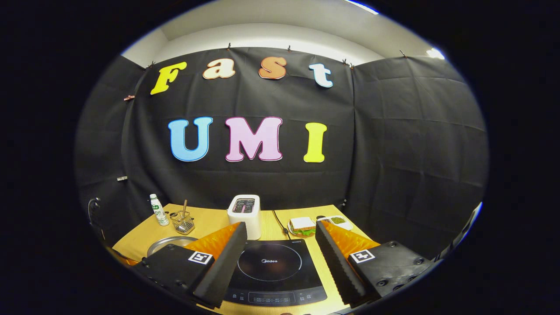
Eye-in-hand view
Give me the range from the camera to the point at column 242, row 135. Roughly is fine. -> 34 inches.
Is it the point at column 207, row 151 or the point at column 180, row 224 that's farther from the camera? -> The point at column 207, row 151.
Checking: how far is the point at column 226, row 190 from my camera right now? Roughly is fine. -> 35 inches.
